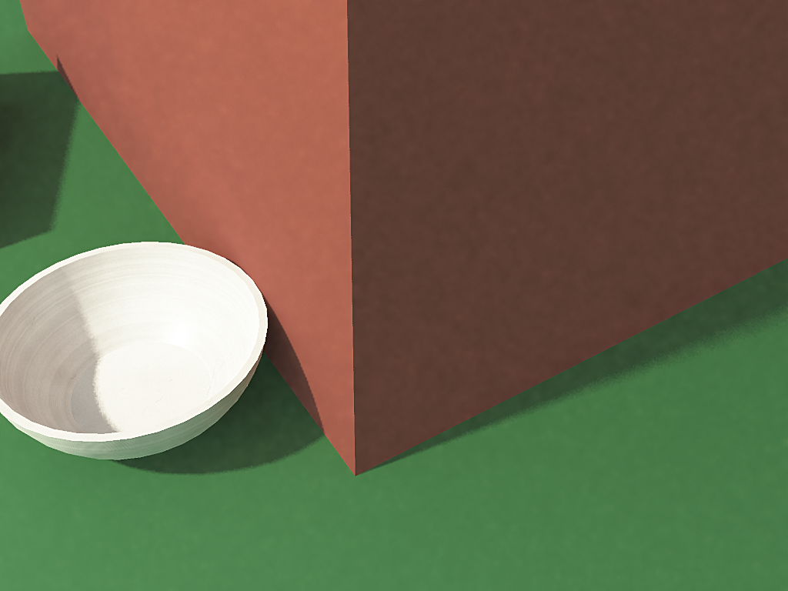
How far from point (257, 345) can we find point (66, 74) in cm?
27.6

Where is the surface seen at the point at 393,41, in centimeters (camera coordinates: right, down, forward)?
(0.0, -5.9, 20.8)

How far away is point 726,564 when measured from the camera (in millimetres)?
287

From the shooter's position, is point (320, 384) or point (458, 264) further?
point (320, 384)

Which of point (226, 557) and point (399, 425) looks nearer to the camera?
point (226, 557)

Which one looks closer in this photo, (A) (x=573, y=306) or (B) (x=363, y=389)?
(B) (x=363, y=389)

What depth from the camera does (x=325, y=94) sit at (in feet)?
0.724

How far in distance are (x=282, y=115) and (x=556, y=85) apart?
0.253 ft

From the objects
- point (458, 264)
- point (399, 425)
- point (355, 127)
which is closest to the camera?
point (355, 127)

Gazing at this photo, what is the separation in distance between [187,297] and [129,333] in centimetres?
2.7

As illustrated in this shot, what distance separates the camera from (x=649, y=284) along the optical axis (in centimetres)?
34.6

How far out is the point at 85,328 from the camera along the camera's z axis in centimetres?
34.3

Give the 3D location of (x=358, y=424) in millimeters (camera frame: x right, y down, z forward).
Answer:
(-12, 42, 292)

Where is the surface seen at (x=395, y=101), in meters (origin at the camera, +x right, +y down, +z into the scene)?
(0.000, -0.048, 0.219)

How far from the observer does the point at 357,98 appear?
8.34 inches

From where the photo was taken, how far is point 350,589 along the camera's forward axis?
0.278m

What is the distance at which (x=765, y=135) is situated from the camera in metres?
0.328

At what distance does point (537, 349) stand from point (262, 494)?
0.112 m

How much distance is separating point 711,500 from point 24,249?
303 millimetres

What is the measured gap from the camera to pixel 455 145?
0.240m

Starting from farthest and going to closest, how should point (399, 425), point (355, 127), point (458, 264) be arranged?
point (399, 425) > point (458, 264) > point (355, 127)

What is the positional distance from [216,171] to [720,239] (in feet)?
0.655

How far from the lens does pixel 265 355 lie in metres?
0.352
